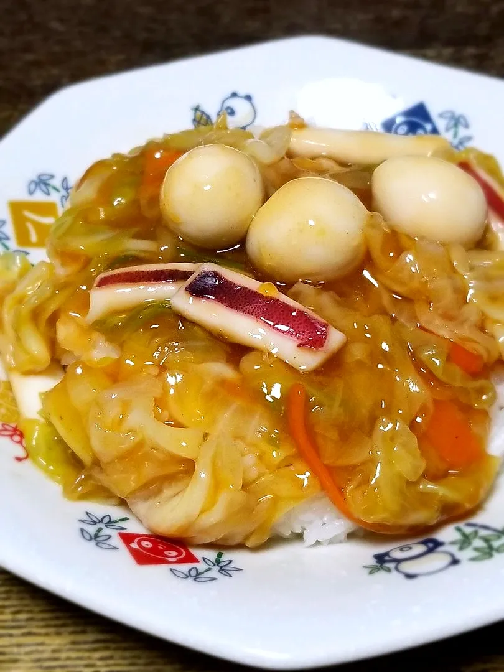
Q1. From the image, estimate how long the squid slice with red skin at pixel (256, 317) really is. Measure in inches.
A1. Roughly 1.7 in

Q2. Tell me how wide the squid slice with red skin at pixel (256, 317) is. Measure in inches.
A2. Roughly 0.6 in

Q3. distance from camera to the orange carrot strip at pixel (311, 447), in inches?
A3. Roughly 9.3 in

